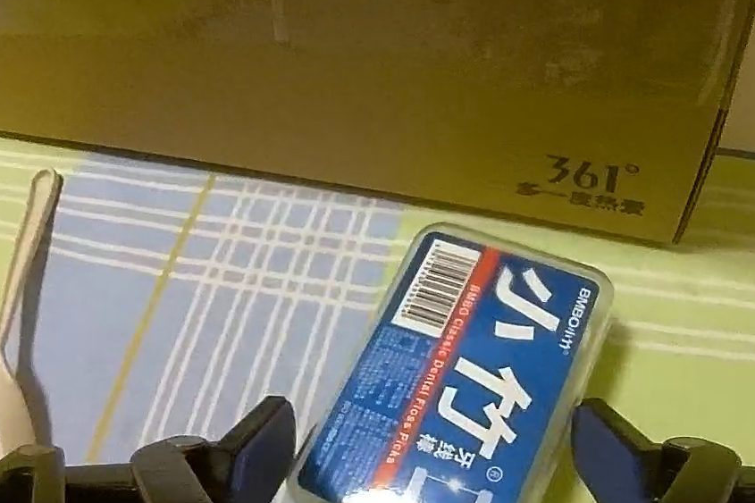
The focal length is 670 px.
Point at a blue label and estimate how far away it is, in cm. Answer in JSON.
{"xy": [427, 445], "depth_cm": 14.6}
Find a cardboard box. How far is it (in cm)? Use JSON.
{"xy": [427, 2], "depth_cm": 14.2}
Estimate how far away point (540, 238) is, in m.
0.21
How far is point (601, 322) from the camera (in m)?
0.16
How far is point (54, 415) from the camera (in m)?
0.19
